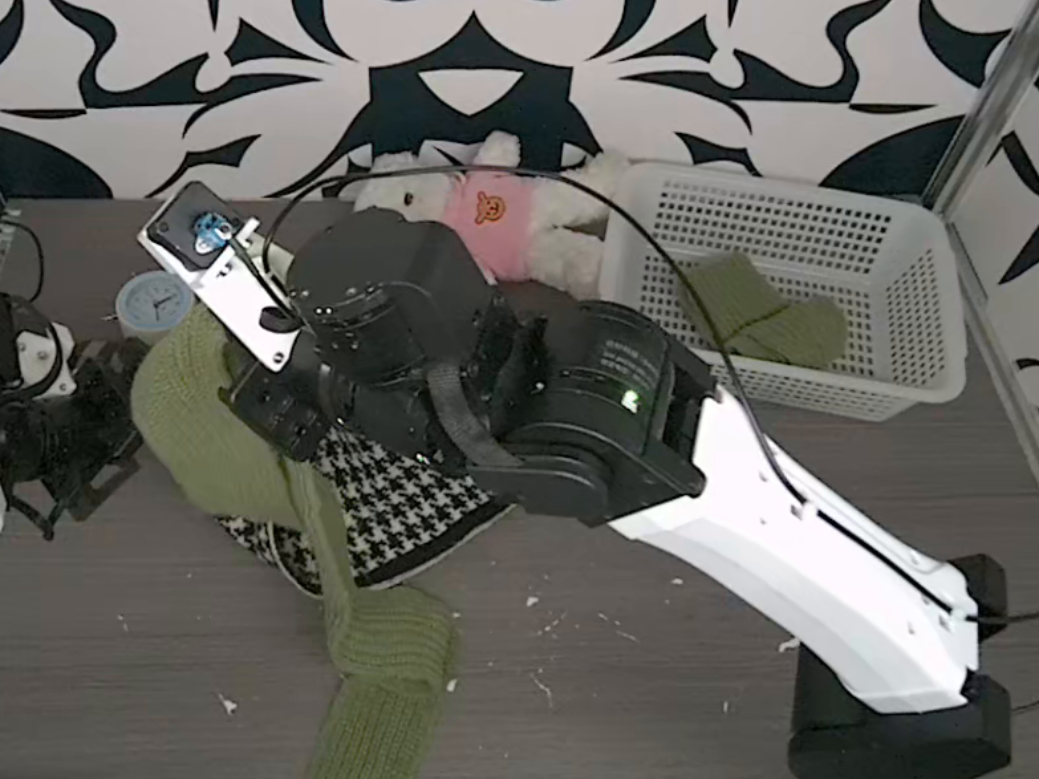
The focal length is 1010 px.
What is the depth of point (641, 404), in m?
0.394
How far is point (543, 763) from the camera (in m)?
0.832
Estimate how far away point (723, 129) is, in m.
1.190
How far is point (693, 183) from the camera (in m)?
1.122
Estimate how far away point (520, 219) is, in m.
1.101
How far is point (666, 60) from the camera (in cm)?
111.1
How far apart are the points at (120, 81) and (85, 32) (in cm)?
6.9
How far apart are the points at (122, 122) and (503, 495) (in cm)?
92.2
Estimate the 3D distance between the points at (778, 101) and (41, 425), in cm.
89.6
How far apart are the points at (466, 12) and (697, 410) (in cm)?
75.3
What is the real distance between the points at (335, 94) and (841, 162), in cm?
61.8
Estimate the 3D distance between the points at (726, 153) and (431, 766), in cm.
77.8
